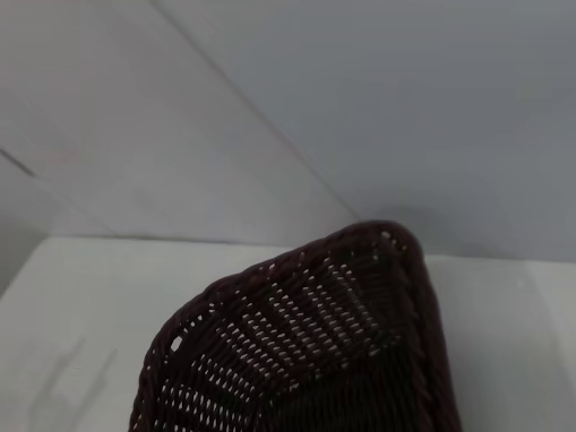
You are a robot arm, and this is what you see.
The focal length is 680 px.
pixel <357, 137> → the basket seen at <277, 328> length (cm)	15.6
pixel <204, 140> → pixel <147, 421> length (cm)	18.9
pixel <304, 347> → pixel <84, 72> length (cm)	24.4
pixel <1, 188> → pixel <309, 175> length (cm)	46.8
